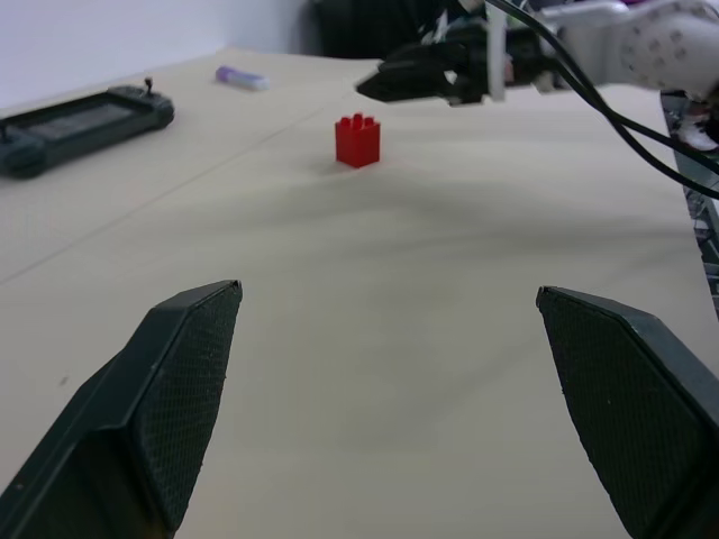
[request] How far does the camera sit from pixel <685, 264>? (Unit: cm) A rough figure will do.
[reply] About 29 cm from the camera.
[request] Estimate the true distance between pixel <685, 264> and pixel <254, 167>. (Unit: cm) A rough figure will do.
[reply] The distance is about 36 cm.
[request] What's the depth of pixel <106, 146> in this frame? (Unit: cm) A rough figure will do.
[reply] I'd say 51 cm.
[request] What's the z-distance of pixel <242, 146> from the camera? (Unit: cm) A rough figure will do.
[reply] About 49 cm from the camera.
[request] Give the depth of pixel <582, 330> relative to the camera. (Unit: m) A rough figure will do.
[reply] Pixel <582, 330> sits about 0.08 m away.
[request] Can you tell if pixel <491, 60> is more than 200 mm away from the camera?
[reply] yes
